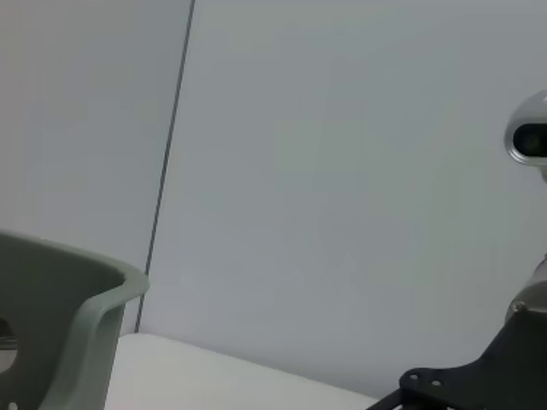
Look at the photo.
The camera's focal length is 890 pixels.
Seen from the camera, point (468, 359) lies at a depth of 84.1 centimeters.
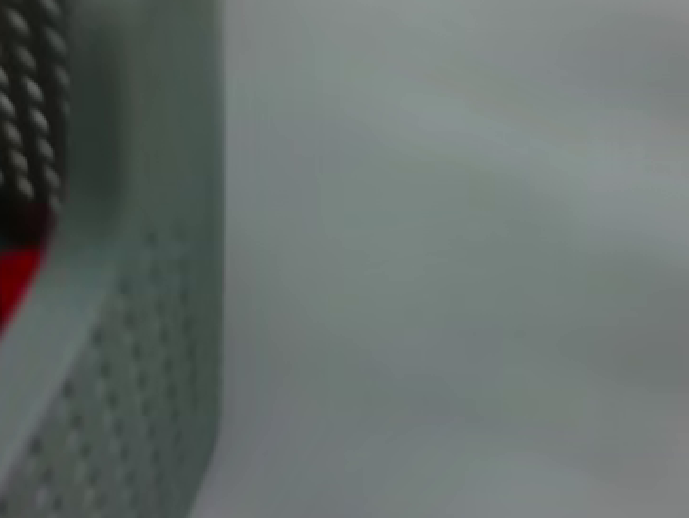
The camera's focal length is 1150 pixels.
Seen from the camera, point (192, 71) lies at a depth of 19.2 centimeters.
